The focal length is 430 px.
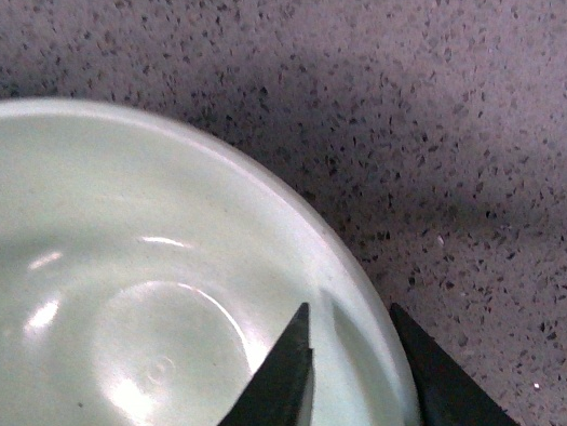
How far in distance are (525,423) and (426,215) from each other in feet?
0.221

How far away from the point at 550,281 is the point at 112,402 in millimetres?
132

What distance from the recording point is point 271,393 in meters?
0.069

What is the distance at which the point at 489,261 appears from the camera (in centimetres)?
12.3

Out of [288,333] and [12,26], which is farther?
[12,26]

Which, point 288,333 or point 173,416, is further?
point 173,416

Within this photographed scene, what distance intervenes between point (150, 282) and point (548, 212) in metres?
0.117

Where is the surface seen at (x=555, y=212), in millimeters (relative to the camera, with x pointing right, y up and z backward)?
(80, 0, -121)

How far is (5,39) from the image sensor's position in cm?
13.3

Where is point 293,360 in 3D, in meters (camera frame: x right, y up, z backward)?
(0.002, -0.026, -0.077)

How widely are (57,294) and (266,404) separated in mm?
85

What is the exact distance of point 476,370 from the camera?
0.122 m

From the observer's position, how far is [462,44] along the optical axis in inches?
4.84

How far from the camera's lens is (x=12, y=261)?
0.117 metres

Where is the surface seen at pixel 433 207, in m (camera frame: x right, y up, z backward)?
(0.044, 0.002, -0.123)

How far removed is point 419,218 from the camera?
0.124 metres

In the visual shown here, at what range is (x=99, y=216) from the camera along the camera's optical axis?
0.114 meters

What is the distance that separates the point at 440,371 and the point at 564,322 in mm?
74

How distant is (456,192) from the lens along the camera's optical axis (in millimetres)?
123

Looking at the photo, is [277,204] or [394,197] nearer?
[277,204]

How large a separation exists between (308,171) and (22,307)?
8.9 centimetres
